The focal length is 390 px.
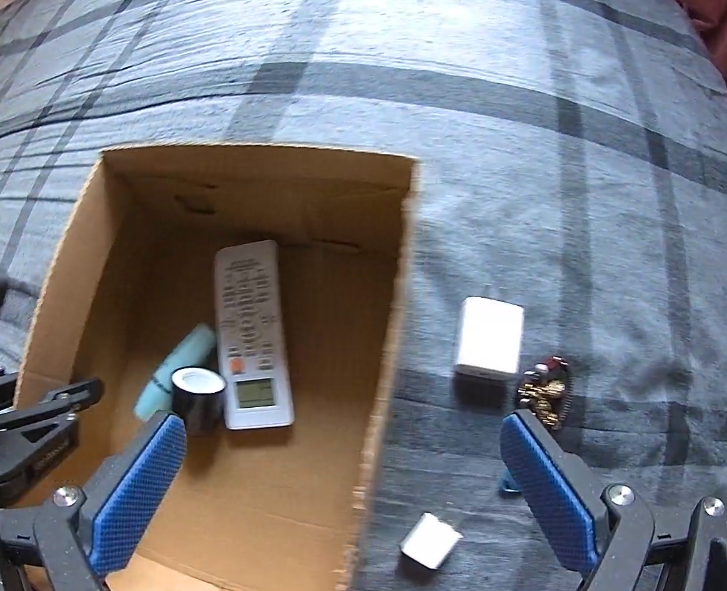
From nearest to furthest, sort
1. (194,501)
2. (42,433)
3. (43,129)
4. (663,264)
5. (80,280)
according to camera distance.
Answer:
1. (42,433)
2. (80,280)
3. (194,501)
4. (663,264)
5. (43,129)

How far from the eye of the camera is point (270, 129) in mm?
336

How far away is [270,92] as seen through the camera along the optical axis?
1.156 ft

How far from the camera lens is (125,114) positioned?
378 millimetres

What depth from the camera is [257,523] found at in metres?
0.233

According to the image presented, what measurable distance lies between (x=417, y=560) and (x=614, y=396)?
187 millimetres

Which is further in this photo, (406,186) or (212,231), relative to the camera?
(212,231)

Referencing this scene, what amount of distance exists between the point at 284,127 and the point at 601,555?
1.223 ft

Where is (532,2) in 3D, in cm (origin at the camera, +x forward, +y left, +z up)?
(38.9, -24.3, 41.1)

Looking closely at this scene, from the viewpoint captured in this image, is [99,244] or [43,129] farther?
[43,129]

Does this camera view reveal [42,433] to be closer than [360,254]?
Yes

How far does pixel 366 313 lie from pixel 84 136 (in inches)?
17.21

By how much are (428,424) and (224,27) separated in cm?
53.0

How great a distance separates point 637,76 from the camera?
0.346 m

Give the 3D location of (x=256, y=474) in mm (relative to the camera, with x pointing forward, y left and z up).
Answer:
(245, 74, -126)

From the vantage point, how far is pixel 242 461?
0.813 feet

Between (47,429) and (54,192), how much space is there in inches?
14.03

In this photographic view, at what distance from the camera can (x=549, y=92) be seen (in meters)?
0.336

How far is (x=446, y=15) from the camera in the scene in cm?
38.2

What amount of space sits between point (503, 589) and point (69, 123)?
717 mm

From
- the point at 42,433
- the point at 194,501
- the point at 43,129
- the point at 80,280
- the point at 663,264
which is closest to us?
the point at 42,433

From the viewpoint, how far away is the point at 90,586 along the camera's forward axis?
0.126ft

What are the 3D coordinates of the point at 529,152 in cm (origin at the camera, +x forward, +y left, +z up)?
(31.4, -15.3, 13.1)
